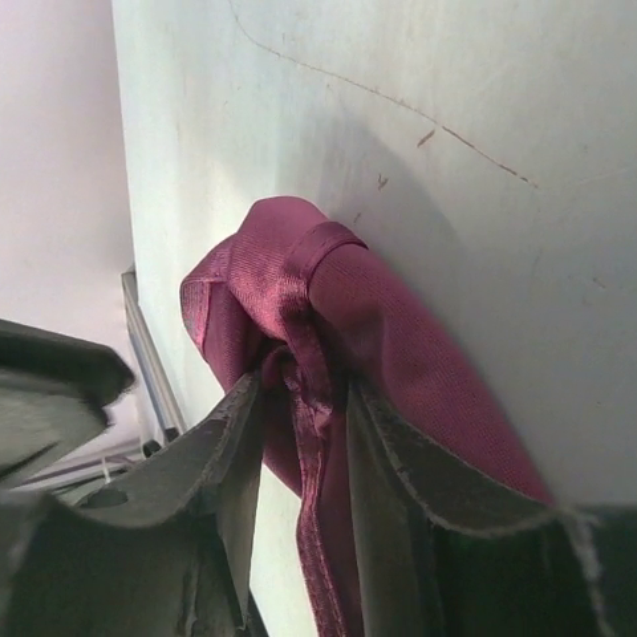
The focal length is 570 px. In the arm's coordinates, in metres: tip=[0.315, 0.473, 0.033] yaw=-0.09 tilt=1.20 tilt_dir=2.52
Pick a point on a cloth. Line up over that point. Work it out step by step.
Cloth: at (300, 311)
Spot straight below the gripper: (305, 383)
Offset right in the image: about 0.010 m
Offset up in the image: about 0.025 m
Image right, in the arm's axes = (cos(yaw), sin(yaw)) = (cos(-0.09), sin(-0.09)) = (0.996, -0.090)
Image up, in the arm's axes = (-sin(yaw), cos(yaw)) = (0.090, 0.996)
Move = offset right * image right + offset up * image up = 0.010 * (0.996, -0.090) + 0.025 * (0.090, 0.996) = (0.012, 0.024) m
New position = tip + move = (0.315, 0.473) + (0.012, 0.024) = (0.327, 0.497) m
Distance to move = sqrt(0.012^2 + 0.024^2) = 0.027 m
Lined up before the move (within 0.02 m)? 0.027 >= 0.02, so no
